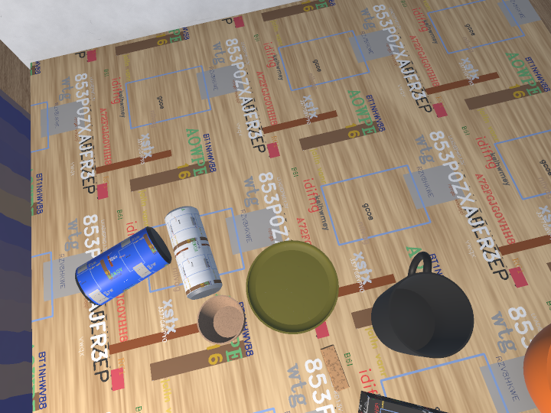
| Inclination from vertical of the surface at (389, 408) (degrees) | 90 |
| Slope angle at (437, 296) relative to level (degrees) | 89 |
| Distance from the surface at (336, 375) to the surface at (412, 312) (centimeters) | 14.5 |
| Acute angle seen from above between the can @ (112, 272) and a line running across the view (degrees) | 32 |
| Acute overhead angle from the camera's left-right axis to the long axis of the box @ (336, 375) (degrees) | 71 |
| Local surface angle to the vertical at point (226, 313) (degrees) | 90 |
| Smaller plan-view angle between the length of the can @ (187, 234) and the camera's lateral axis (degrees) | 69 |
